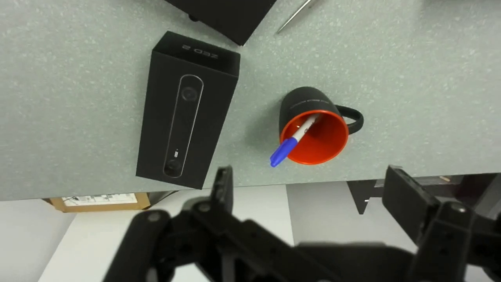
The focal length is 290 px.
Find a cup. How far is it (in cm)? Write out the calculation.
Location: (321, 145)
Opposite edges: (296, 162), (329, 99)
Size in the image = √((329 − 296)² + (162 − 99)²) = 71 px
Actual size ≈ 9.7 cm
Distance from the camera = focal length × actual size ÷ size in the image = 290 × 9.7 ÷ 71 = 39.6 cm
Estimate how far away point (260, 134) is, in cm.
48.3
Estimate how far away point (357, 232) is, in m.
0.930
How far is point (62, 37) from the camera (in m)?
0.384
